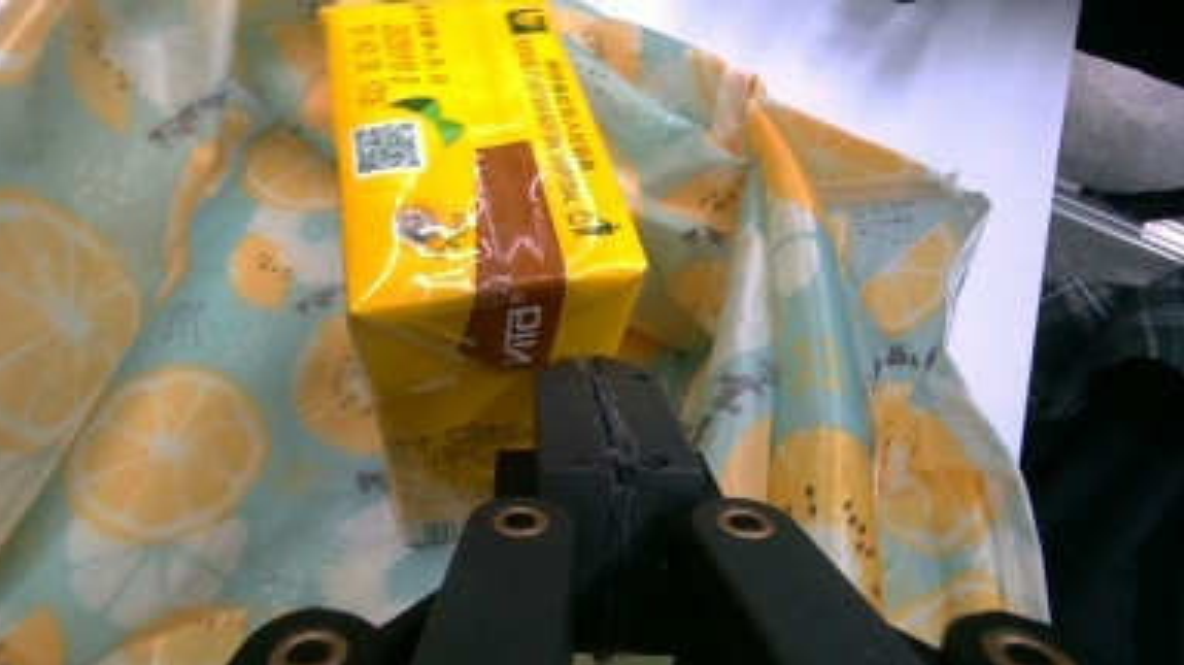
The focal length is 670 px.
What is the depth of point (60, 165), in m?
0.131
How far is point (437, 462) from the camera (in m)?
0.137
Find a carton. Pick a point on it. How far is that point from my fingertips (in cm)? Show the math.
Where the fingertips would meet: at (589, 416), depth ≈ 11.4 cm
Carton: at (477, 202), depth ≈ 10.7 cm
Forward = object depth - fingertip depth = 10.7 - 11.4 = -0.7 cm
Right of the fingertips ≈ -1.8 cm
Down from the fingertips ≈ -3.4 cm
Total distance = sqrt(forward^2 + right^2 + down^2) = sqrt((-0.7)^2 + (-1.8)^2 + (-3.4)^2) = 3.9 cm
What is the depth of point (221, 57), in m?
0.158
